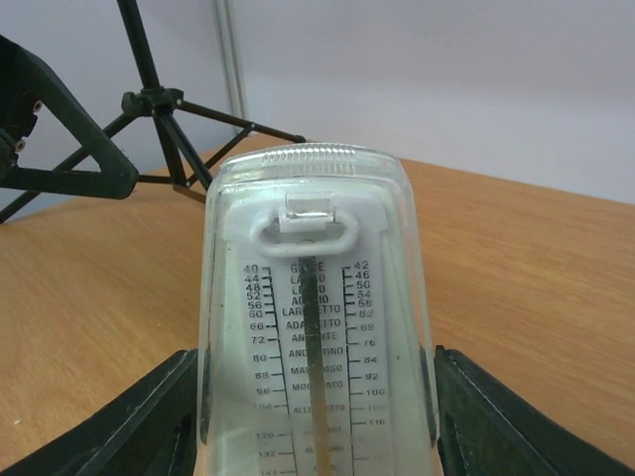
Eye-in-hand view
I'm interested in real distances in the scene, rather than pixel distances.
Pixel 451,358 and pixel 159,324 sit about 304 mm from each other.
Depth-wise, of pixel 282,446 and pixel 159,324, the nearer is pixel 282,446.
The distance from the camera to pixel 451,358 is 85 mm.
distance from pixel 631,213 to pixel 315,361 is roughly 514 mm
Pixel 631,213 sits 443 mm from the camera.
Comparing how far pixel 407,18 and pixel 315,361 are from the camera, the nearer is pixel 315,361.
